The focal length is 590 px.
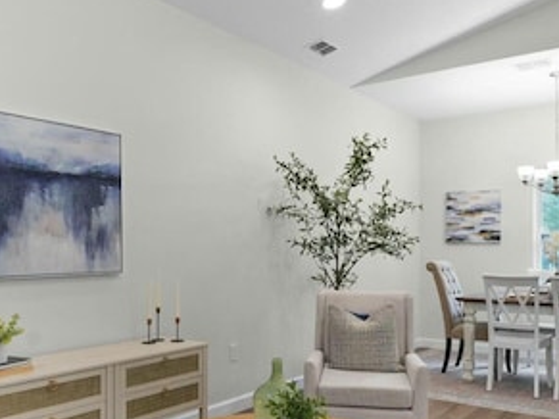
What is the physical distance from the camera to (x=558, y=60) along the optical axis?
516cm

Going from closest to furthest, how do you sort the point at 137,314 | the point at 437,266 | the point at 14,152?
the point at 14,152, the point at 137,314, the point at 437,266

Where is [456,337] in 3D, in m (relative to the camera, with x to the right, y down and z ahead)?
(1.62, 1.19, 5.53)

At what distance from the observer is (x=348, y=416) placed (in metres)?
3.25

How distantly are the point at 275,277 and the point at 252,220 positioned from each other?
0.54 metres

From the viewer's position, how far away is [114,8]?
3.56 metres

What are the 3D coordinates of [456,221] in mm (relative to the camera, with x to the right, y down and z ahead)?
(2032, 165, 7056)

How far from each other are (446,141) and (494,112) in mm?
603

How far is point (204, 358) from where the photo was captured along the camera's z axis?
346 cm

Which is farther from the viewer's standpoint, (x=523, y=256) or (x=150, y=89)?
(x=523, y=256)

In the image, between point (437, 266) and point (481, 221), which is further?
point (481, 221)

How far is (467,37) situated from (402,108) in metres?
1.52

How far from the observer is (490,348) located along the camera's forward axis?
516 centimetres

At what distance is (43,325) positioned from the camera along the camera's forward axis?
10.0 feet

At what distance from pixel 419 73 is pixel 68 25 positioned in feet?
10.8

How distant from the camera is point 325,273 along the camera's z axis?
4.98 m

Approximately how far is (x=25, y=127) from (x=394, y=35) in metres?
3.11

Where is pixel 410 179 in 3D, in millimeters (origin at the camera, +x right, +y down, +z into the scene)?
(1501, -326, 7077)

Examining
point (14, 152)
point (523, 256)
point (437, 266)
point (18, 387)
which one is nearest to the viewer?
point (18, 387)

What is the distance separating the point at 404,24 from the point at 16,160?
317 centimetres

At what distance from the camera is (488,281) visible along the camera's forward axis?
512 cm

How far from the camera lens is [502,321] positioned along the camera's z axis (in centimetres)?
519

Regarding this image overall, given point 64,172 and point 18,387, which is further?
point 64,172
